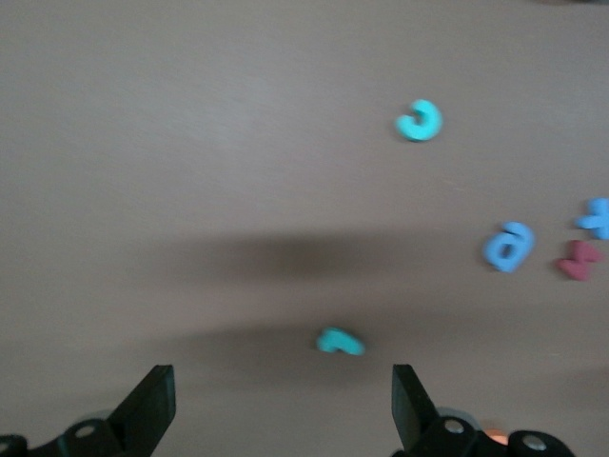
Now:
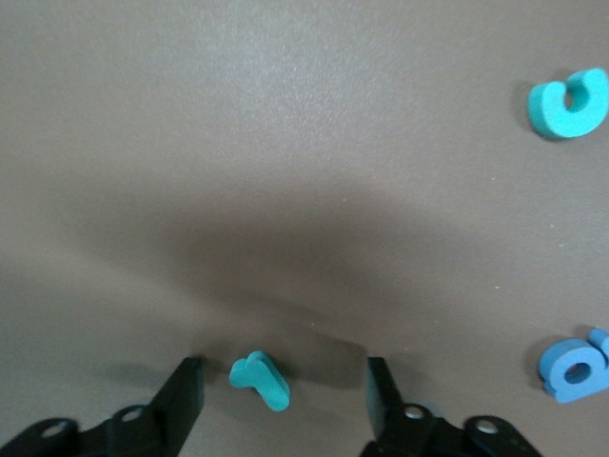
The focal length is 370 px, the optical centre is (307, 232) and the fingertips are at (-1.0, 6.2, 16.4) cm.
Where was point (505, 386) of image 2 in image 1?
[473, 278]
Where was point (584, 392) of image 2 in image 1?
[519, 260]
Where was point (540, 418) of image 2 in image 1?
[505, 286]
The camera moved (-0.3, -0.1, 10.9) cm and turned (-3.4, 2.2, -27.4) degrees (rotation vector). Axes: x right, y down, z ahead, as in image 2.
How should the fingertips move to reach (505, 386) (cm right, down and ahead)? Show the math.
Same point in image 1: (473, 278)
Lens distortion: small
With the camera's turn undone = (473, 278) rotated by (3.4, -2.2, 27.4) degrees = (422, 322)
Disparity in x = 422 - 505 = -83 px
Pixels from centre = 422 - 307 = 115 px
Depth = (focal length * move right - pixels from centre * move ahead) / disparity = (370 * (-0.3) - 115 * 10.9) / (-83) = (-111 - 1253.5) / (-83) = -1364.5 / (-83) = 16.4 cm
Right of the camera = (x - centre x) * depth / focal length = (505 - 307) * 16.4 / 370 = 8.8 cm
Down from the camera = (y - centre y) * depth / focal length = (386 - 232) * 16.4 / 370 = 6.8 cm
From the fingertips = (right, down, depth) - fingertips = (8.8, 6.8, 16.4) - (-1.0, 6.2, 16.4) = (9.8, 0.6, 0.0) cm
Is that point where the fingertips would close? no
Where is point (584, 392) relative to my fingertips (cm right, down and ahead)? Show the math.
Same point in image 1: (519, 260)
Lens distortion: small
With the camera's turn undone = (519, 260) rotated by (3.4, -2.2, 27.4) degrees = (469, 327)
Disparity in x = 469 - 584 = -115 px
Pixels from centre = 469 - 307 = 162 px
Depth = (focal length * move right - pixels from centre * move ahead) / disparity = (370 * (-0.3) - 162 * 10.9) / (-115) = (-111 - 1765.8) / (-115) = -1876.8 / (-115) = 16.3 cm
Right of the camera ~ 12.4 cm
Down from the camera ~ 7.1 cm
From the fingertips = (right, down, depth) - fingertips = (12.4, 7.1, 16.3) - (-1.0, 6.2, 16.4) = (13.4, 0.9, -0.1) cm
Is that point where the fingertips would close? no
